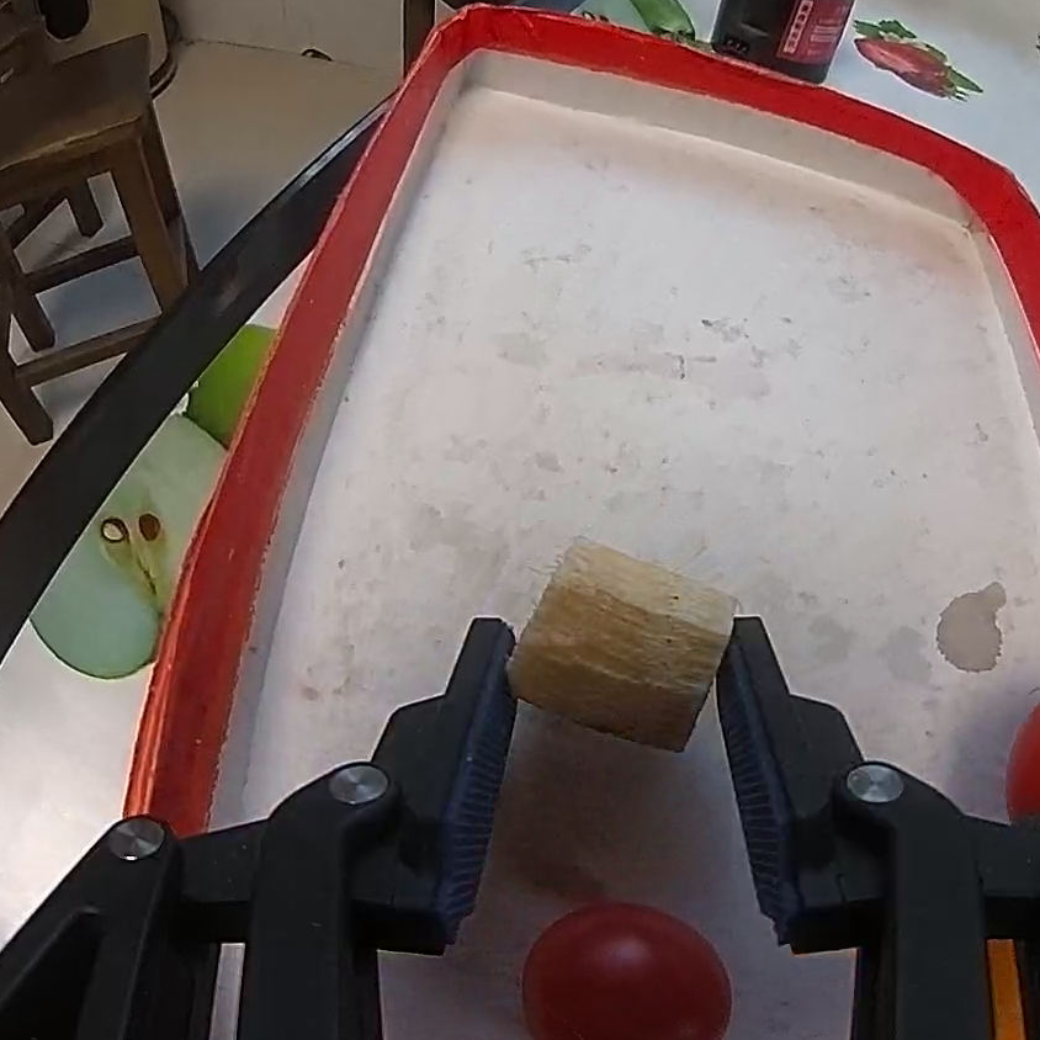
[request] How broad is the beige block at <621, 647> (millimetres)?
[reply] 28mm
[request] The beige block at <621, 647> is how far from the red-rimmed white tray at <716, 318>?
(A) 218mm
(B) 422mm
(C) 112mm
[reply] (C) 112mm
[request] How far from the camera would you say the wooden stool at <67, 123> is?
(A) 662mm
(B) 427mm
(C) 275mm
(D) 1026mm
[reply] (A) 662mm
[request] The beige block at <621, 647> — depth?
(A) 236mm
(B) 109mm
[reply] (B) 109mm
